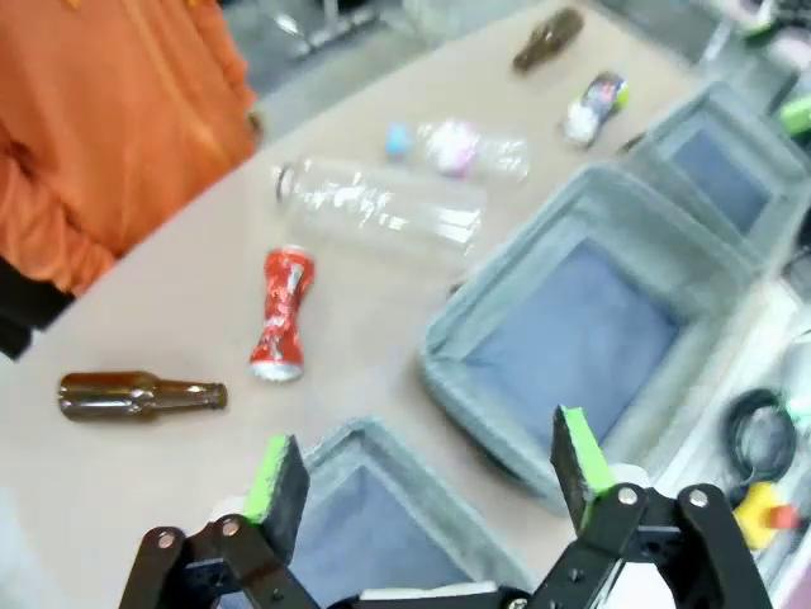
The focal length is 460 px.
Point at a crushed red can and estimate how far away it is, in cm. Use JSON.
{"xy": [281, 314], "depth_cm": 42.4}
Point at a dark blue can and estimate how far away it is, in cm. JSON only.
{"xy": [597, 105], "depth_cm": 53.6}
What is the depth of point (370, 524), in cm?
39.5
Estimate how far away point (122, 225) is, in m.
0.54
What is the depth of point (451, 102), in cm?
58.5
